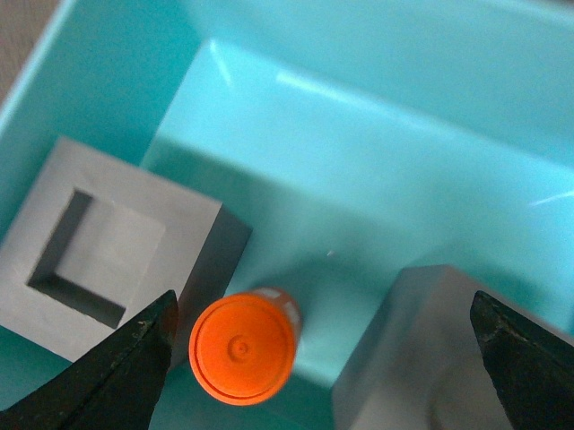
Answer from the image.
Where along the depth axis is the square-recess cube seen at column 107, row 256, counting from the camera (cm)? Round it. 17 centimetres or so.
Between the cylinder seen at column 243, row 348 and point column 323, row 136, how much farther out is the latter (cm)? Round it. 10 centimetres farther.
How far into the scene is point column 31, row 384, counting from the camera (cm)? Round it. The camera is 16 centimetres from point column 31, row 384.
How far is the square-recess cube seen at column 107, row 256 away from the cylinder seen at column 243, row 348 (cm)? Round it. approx 8 centimetres
